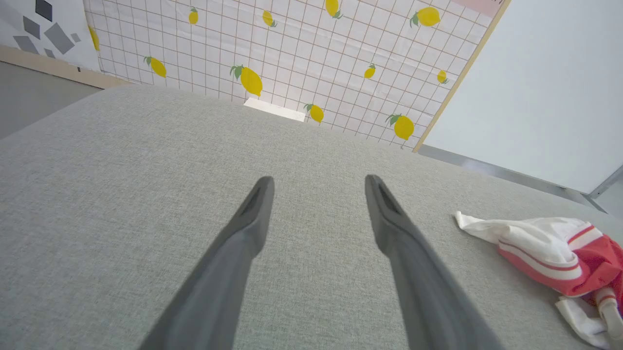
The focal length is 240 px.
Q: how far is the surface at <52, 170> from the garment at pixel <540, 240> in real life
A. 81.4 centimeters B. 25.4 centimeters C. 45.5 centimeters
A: C
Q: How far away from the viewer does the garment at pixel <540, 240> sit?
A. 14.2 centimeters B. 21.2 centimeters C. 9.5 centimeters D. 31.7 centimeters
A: B
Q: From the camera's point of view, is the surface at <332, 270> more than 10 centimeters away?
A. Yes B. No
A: A
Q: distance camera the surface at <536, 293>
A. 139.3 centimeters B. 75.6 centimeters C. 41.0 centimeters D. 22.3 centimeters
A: D
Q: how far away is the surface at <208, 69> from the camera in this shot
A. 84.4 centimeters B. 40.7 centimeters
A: A
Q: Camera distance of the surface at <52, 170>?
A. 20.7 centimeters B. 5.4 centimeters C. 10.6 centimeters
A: A
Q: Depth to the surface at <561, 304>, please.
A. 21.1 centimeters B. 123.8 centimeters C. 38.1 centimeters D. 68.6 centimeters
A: A
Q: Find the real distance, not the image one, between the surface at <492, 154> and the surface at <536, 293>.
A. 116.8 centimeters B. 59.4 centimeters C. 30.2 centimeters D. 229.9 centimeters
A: A
